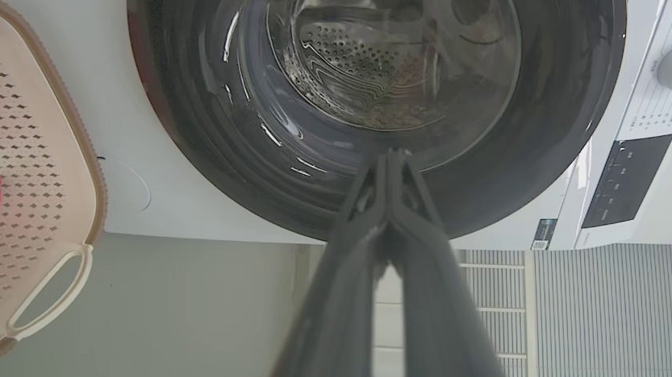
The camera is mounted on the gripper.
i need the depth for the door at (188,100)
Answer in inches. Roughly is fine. 18 in
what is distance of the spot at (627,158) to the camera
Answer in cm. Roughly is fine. 46 cm
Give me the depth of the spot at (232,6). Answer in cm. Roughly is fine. 41 cm
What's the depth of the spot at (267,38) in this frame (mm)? 474 mm
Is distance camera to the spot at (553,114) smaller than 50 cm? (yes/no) yes
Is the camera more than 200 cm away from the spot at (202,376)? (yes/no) no
